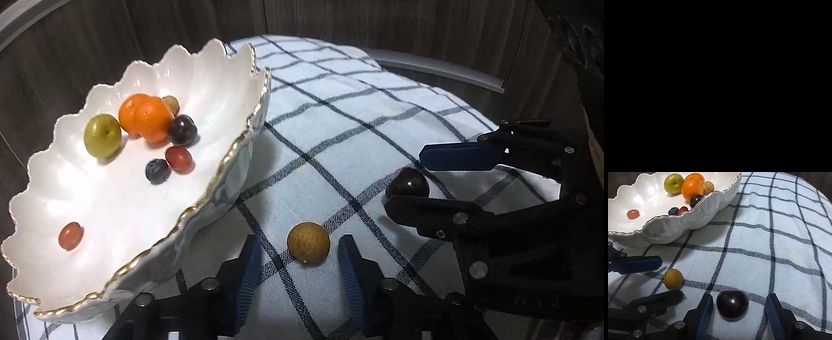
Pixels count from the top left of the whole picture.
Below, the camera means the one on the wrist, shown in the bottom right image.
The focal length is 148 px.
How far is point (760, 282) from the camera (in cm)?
15.0
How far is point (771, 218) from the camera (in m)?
0.222
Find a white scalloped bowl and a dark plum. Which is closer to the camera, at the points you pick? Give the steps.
White scalloped bowl: at (699, 216), depth ≈ 15.8 cm
Dark plum: at (732, 304), depth ≈ 11.6 cm
Depths: 11.6 < 15.8
Closer to the camera: dark plum
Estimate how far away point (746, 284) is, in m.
0.150
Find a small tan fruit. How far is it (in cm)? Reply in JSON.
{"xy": [673, 279], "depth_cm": 13.9}
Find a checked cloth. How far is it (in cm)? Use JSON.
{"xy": [785, 248], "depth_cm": 17.8}
